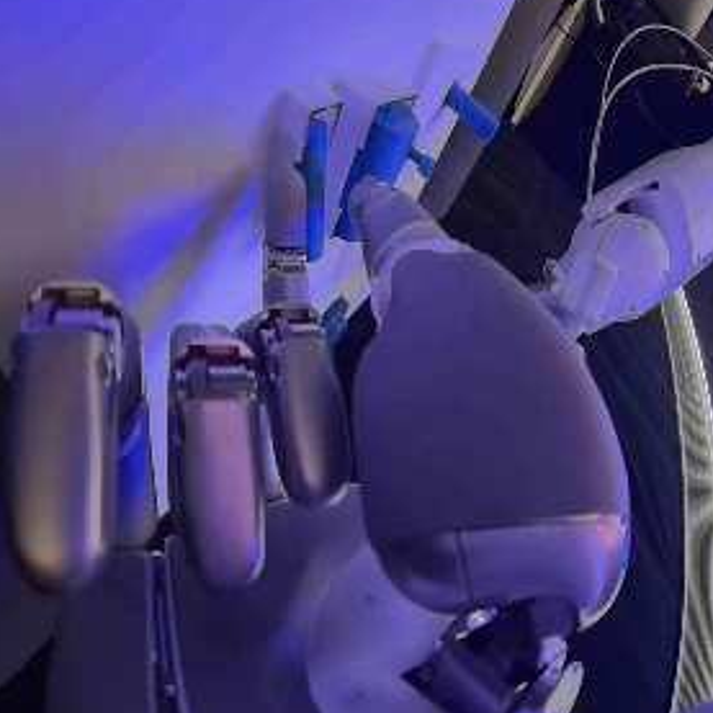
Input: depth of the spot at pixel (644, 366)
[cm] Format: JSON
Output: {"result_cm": 171.9}
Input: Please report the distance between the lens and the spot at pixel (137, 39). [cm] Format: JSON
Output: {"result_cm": 5.3}
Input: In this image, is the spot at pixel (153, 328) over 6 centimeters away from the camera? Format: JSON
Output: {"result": true}
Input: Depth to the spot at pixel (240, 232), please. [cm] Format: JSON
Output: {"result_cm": 13.9}
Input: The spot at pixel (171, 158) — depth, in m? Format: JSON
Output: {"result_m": 0.085}
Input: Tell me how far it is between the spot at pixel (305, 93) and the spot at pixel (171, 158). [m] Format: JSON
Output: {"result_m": 0.051}
